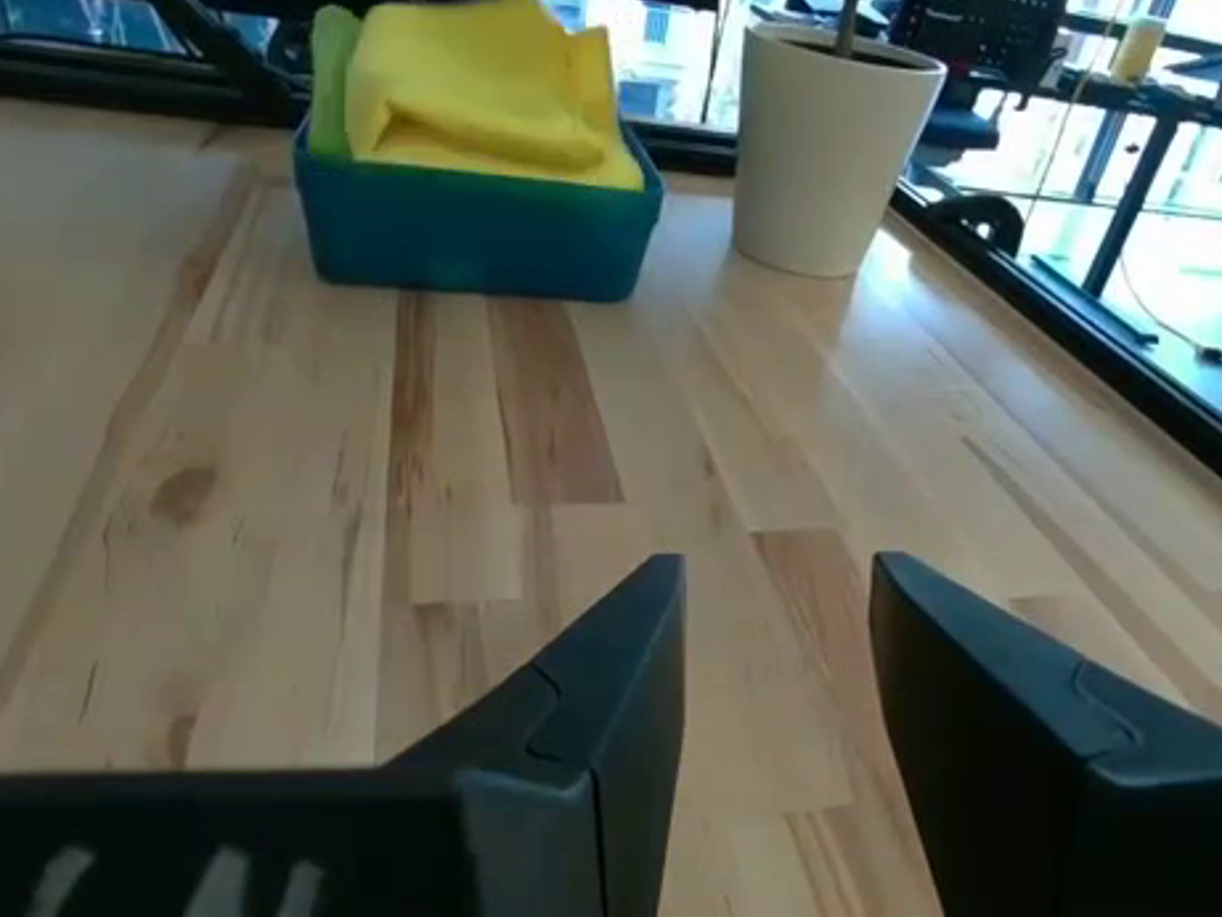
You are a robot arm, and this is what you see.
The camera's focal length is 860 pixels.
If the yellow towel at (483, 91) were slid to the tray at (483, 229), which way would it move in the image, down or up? down
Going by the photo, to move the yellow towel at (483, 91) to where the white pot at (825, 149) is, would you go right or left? right
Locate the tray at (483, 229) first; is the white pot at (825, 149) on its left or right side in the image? right
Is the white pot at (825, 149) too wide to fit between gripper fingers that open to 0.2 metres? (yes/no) no
